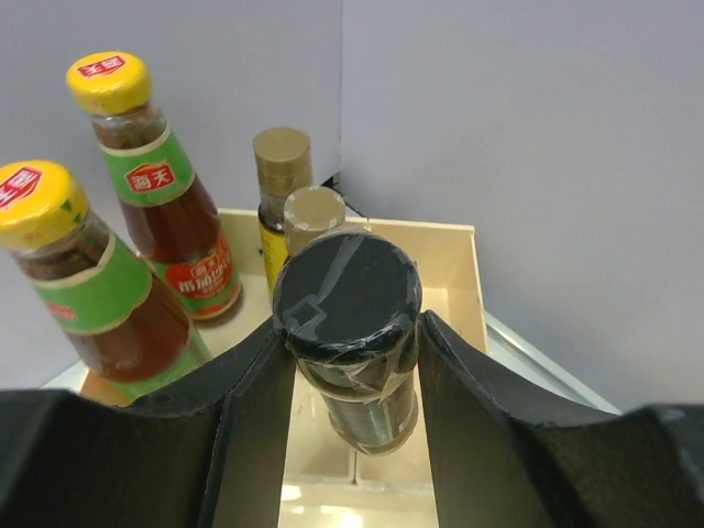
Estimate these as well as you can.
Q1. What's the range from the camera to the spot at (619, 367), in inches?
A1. ~13 inches

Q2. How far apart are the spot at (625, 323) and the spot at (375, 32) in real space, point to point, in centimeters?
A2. ~27 centimeters

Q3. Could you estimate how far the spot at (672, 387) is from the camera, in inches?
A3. ~12 inches

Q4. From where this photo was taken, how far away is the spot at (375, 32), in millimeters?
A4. ~312 millimeters

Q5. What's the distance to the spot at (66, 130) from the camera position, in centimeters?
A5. ~22 centimeters

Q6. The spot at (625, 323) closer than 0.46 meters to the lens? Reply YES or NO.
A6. YES

